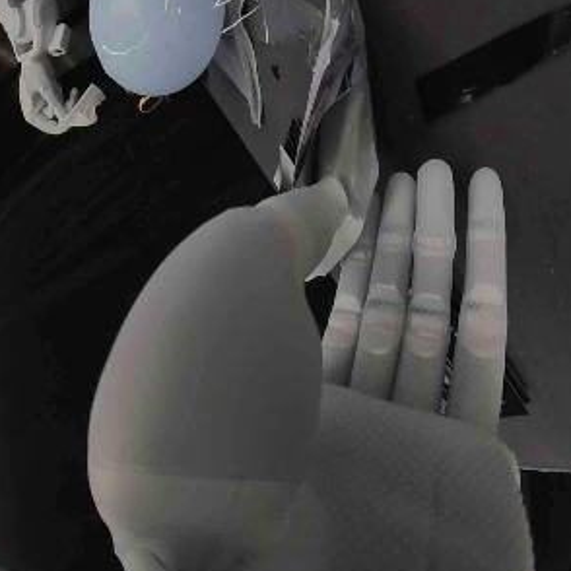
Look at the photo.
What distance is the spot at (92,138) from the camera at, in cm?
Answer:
Its depth is about 93 cm.
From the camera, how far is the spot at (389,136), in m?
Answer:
Maybe 0.18 m.
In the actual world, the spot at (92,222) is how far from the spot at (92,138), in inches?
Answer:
Straight line: 14 in.
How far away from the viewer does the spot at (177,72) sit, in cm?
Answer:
Maybe 26 cm.
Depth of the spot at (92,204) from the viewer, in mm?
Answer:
Depth: 880 mm.
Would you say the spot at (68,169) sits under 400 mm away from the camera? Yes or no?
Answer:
no
